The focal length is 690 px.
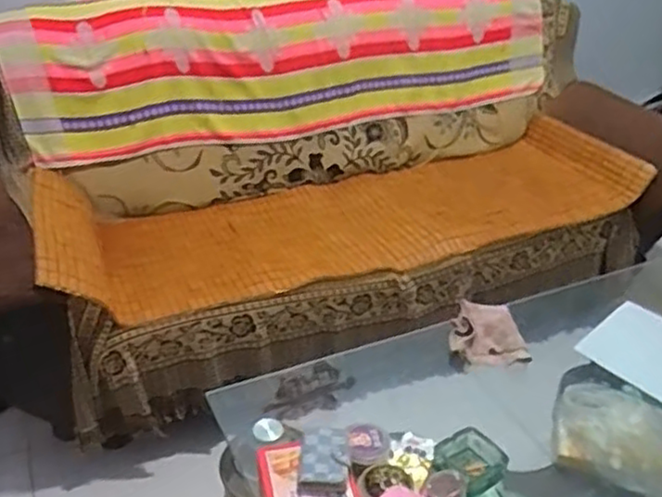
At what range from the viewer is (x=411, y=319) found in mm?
1801

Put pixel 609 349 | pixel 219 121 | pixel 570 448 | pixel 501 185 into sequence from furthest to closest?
1. pixel 501 185
2. pixel 219 121
3. pixel 609 349
4. pixel 570 448

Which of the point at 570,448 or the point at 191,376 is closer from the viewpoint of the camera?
the point at 570,448

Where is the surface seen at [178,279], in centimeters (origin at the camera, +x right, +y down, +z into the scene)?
(-37.2, 7.6, 166.9)

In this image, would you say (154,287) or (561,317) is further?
(561,317)

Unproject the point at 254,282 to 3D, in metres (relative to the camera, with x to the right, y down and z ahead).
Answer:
(-0.177, 0.078, 1.592)

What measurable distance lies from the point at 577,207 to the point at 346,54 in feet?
2.544

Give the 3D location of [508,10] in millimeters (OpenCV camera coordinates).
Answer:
(549, -736, 2187)

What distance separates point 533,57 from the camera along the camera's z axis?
7.413 ft

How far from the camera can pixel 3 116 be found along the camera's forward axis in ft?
5.568

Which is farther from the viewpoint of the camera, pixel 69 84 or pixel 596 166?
pixel 596 166

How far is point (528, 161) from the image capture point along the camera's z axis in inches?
85.70

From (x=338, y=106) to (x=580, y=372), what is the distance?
0.987 metres

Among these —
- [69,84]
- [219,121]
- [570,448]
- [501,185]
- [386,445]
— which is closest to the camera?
[386,445]

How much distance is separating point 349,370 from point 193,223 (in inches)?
22.70

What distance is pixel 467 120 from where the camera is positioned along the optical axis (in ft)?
7.258

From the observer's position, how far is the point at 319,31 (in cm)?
194.6

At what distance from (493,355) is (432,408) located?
0.554 meters

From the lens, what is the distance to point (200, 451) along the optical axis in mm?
1659

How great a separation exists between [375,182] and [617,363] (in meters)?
0.854

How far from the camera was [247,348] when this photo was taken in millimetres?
1609

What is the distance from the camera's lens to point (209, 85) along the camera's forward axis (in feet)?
6.016

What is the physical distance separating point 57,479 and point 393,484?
0.984 m
